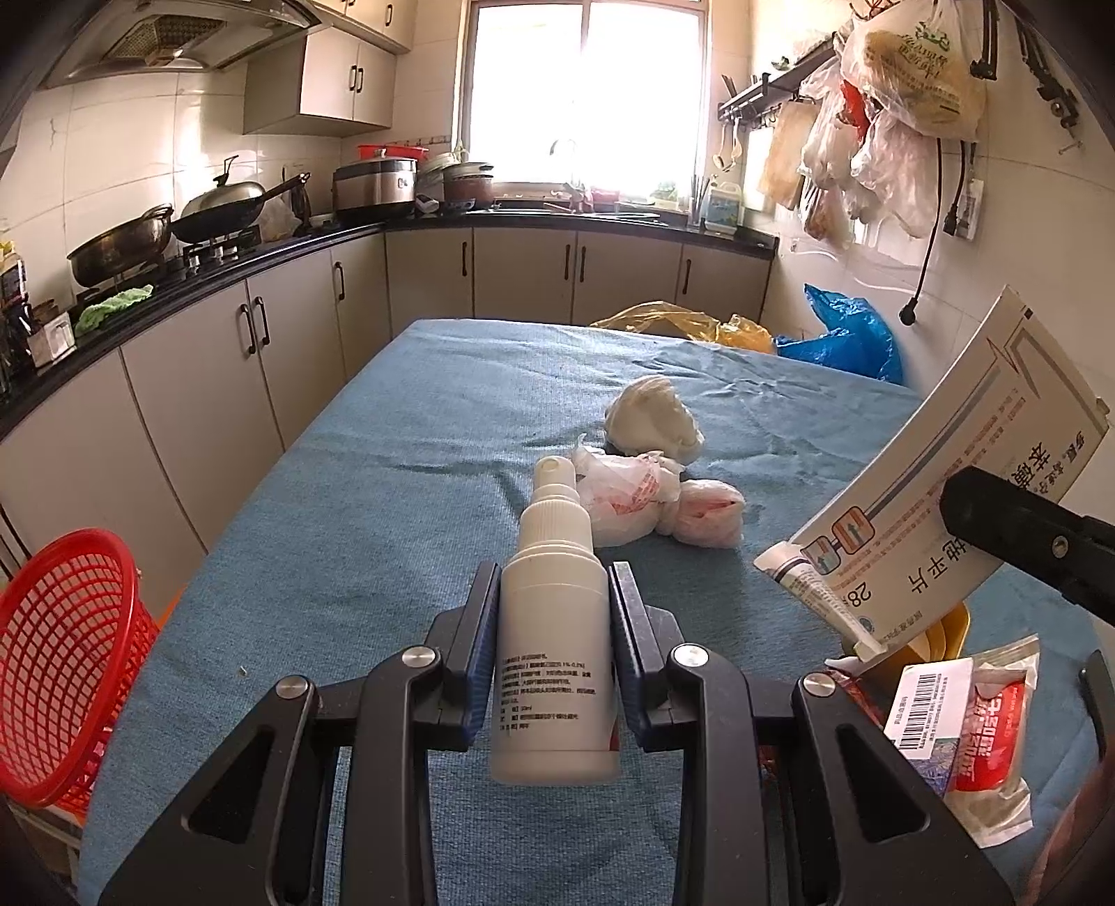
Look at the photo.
Q: Is the white spray bottle broader than 6 cm? Return a boolean.
A: False
Q: On the screen, to get to the white wad, which vertical direction does the white spray bottle need to take?
A: Up
Q: From where the camera sits, is the white wad closer or farther than the white spray bottle?
A: Farther
